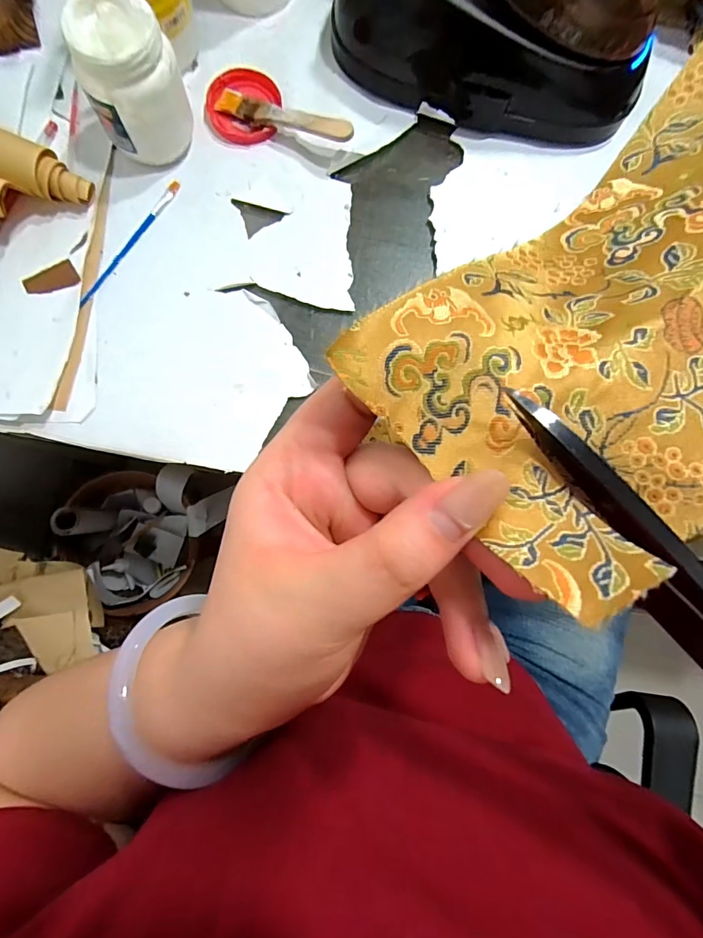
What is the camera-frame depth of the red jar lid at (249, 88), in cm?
41.2
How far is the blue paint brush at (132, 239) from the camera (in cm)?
38.8
